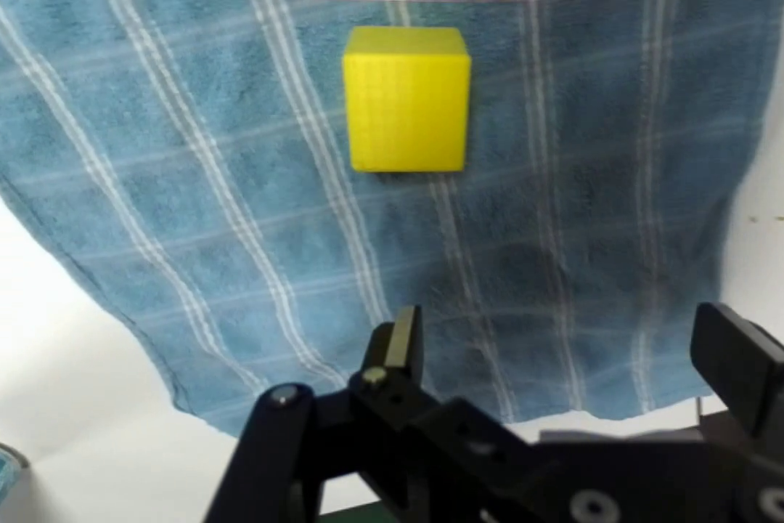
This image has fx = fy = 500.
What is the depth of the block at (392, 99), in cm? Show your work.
Actual span: about 5.0 cm
Edges: (345, 99), (469, 99)
Span in pixels = 469 - 345 = 124 px
Distance from the camera = focal length * actual span / span in pixels = 500 * 5.0 / 124 = 20.2 cm
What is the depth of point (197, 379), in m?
0.364
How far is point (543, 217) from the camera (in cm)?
30.0
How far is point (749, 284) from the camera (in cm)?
34.9
